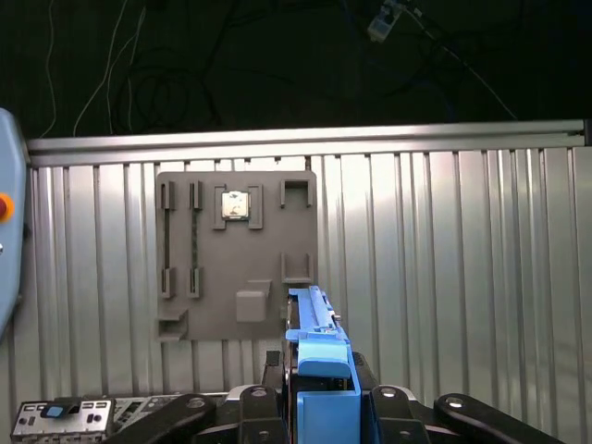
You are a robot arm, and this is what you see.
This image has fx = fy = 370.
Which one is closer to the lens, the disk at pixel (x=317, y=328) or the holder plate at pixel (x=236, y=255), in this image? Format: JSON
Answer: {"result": "disk"}
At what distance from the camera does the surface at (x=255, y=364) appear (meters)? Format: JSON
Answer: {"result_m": 0.48}
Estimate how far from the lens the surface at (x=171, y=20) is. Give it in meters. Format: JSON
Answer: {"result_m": 1.32}
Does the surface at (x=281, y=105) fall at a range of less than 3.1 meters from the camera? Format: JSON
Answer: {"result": true}
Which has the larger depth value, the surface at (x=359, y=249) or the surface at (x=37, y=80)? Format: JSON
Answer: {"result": "surface at (x=37, y=80)"}
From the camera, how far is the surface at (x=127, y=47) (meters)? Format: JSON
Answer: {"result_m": 1.32}
